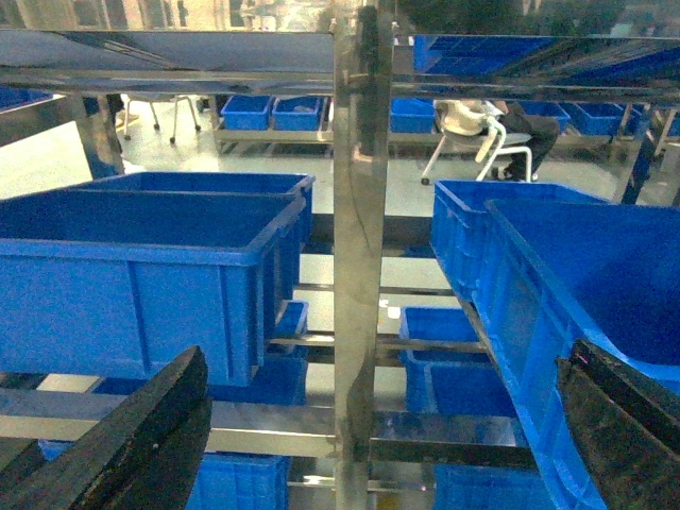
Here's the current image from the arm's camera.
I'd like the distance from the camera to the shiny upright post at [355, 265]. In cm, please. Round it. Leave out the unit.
41
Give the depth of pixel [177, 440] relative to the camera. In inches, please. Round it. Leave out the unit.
3
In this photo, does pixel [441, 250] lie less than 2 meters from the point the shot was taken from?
Yes
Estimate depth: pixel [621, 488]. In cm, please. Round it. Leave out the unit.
8
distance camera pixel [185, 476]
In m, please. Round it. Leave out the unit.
0.09
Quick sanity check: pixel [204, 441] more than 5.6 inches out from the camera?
No
